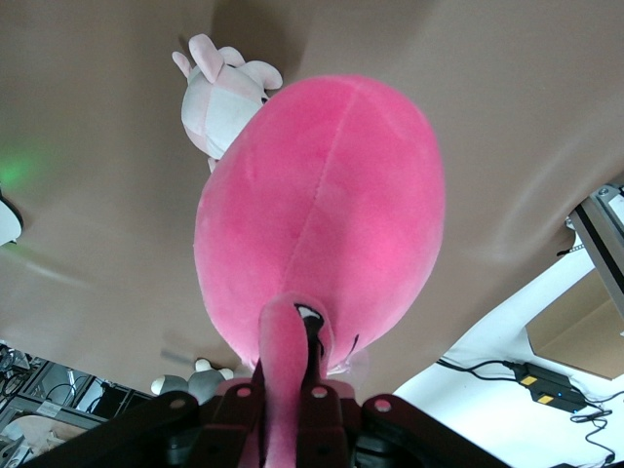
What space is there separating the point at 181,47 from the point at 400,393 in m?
0.923

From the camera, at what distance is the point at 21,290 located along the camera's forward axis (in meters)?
0.946

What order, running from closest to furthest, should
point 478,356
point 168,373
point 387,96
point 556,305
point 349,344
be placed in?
1. point 349,344
2. point 387,96
3. point 556,305
4. point 478,356
5. point 168,373

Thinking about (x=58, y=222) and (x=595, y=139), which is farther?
(x=58, y=222)

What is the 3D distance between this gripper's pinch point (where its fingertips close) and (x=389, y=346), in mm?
735

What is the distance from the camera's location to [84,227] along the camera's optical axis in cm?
75.1

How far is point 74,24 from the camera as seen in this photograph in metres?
0.498

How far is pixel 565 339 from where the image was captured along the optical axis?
26.73 inches

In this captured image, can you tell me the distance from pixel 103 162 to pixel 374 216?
62.0 cm

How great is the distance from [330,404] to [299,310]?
35 millimetres

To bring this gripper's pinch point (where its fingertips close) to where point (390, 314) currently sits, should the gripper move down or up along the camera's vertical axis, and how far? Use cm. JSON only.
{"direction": "up", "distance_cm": 2.8}

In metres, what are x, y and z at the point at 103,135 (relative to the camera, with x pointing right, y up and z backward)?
(-0.339, 0.166, -0.602)

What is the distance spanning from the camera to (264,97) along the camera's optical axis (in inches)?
17.21

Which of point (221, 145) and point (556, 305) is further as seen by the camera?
point (556, 305)

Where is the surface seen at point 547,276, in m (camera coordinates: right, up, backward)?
(0.404, -0.067, -0.652)

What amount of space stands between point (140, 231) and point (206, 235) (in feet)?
2.041

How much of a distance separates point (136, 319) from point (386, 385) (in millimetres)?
658

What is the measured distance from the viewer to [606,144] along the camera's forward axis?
47.4cm

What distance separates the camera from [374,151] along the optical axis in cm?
17.2

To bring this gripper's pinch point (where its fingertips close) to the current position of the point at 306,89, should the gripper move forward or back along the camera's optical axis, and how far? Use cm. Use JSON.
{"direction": "forward", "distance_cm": 2.2}

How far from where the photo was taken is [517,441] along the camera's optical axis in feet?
3.489

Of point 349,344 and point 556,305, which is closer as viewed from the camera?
point 349,344

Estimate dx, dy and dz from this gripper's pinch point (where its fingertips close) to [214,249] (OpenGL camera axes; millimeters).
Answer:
(-36, 57, -10)

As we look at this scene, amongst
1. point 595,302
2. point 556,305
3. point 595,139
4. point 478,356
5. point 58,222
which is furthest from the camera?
point 478,356

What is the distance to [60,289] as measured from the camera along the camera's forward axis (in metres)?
0.915

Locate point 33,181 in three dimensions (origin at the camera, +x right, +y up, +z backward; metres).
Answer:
(-0.519, 0.104, -0.690)

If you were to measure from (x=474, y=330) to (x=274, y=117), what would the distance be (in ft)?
2.412
